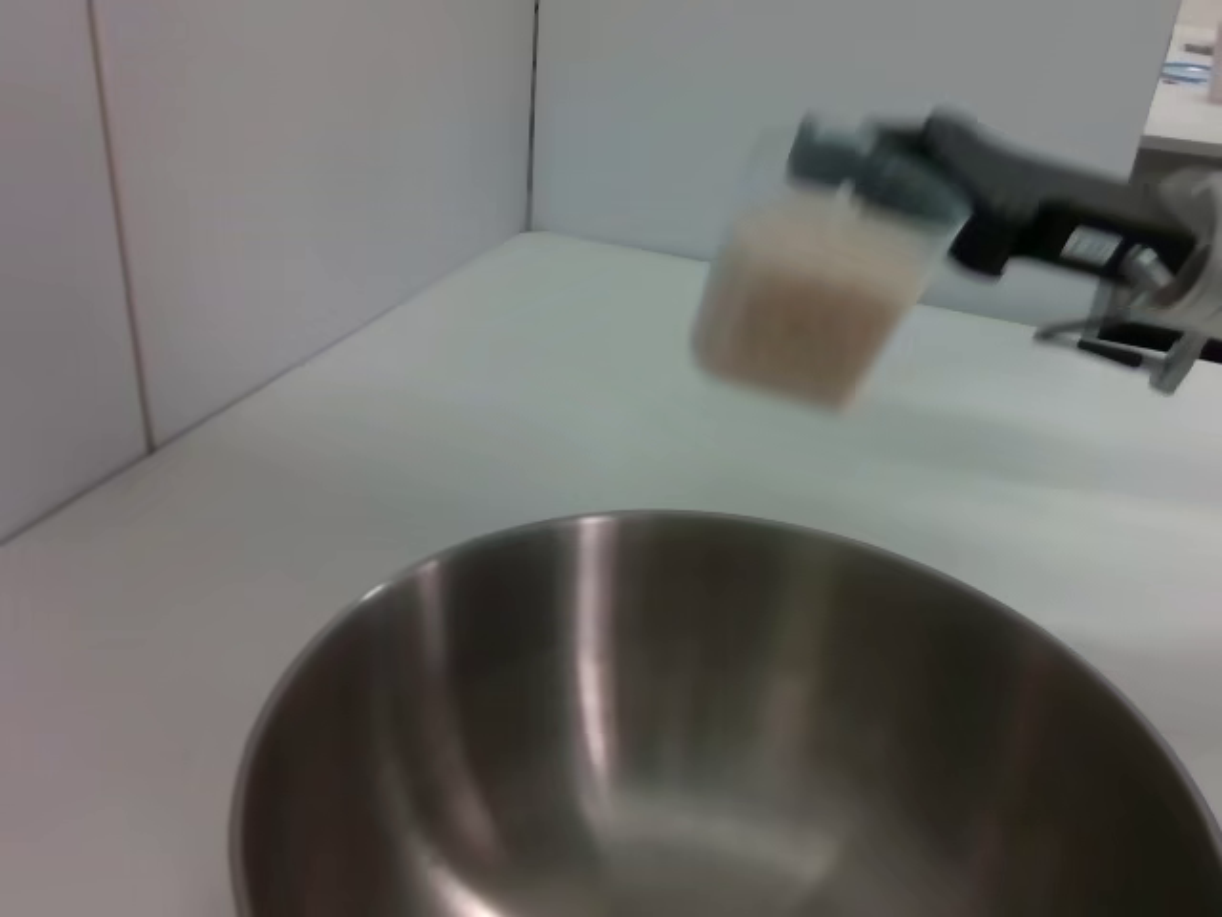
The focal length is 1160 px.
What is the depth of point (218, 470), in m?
0.54
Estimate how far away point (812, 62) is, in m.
0.75
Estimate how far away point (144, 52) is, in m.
0.48
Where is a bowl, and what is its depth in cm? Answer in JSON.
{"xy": [726, 767], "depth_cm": 37.4}
